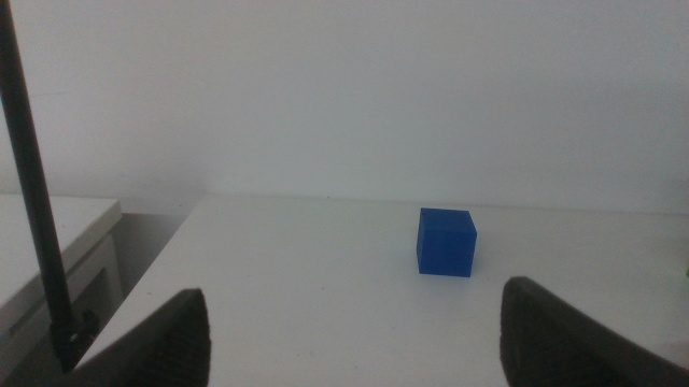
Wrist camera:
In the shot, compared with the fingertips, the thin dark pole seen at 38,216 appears higher.
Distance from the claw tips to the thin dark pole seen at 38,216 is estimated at 423 millimeters.
